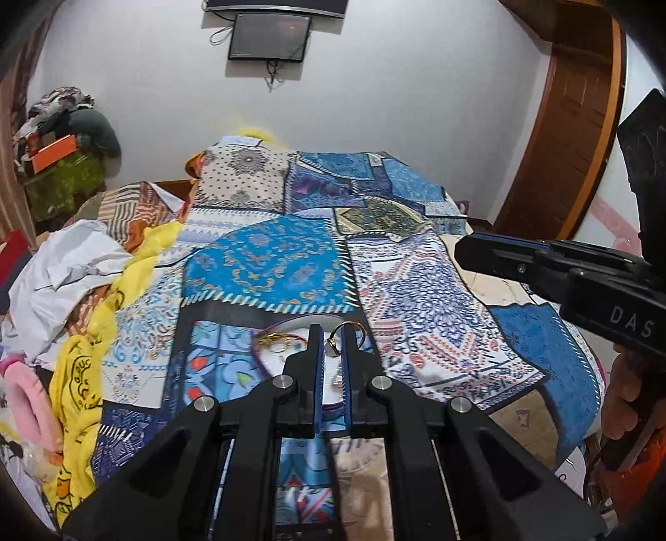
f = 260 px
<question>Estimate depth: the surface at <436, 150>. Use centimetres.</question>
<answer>Depth: 158.0 cm.</answer>
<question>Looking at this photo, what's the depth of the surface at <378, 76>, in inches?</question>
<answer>46.2 in.</answer>
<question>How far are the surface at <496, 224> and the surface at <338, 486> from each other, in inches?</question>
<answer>Looks like 97.4 in.</answer>
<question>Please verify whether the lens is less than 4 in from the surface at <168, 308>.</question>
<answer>Nope</answer>
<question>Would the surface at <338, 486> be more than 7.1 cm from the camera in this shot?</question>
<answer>Yep</answer>
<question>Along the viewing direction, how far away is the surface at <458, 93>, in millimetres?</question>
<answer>1289 mm.</answer>
